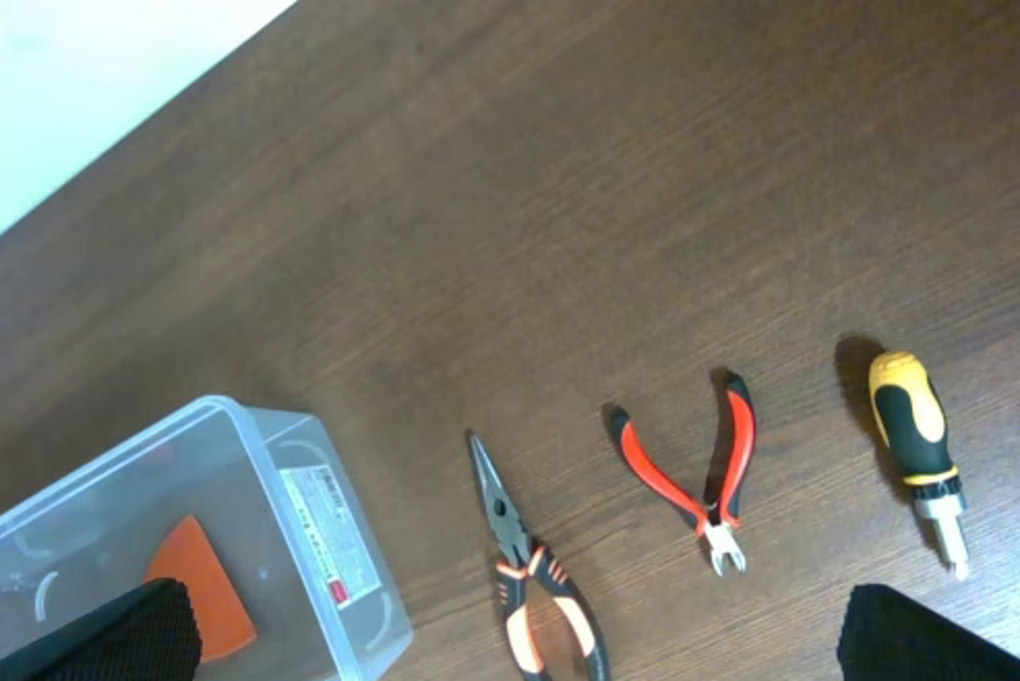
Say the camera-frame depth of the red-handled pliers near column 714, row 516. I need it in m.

0.371

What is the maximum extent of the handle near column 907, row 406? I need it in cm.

6.9

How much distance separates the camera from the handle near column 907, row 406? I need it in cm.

33.1

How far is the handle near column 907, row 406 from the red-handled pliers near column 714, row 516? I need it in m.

0.112

